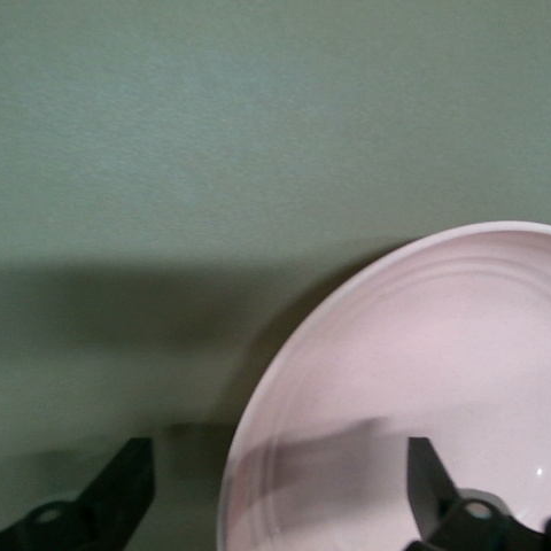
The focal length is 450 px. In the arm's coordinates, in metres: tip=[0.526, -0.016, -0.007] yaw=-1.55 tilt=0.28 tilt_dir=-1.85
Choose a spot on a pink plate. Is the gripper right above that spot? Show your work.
Pink plate: pixel (503, 341)
Going straight down, the gripper lands at: (281, 448)
Error right in the image ≈ 0.096 m
Error up in the image ≈ 0.031 m
Image right, in the arm's axes = (cos(yaw), sin(yaw)) = (cos(-1.55), sin(-1.55)) = (0.021, -1.000)
Image up, in the arm's axes = (-sin(yaw), cos(yaw)) = (1.000, 0.021)
Move = error right × image right + error up × image up = 0.096 × (0.021, -1.000) + 0.031 × (1.000, 0.021) = (0.033, -0.095) m
Target = tip + move = (0.526, -0.016) + (0.033, -0.095) = (0.559, -0.111) m
Length of the move = √(0.033² + (-0.095)²) = 0.101 m
Lined up (within 0.02 m)? 0.101 ≥ 0.02, so no
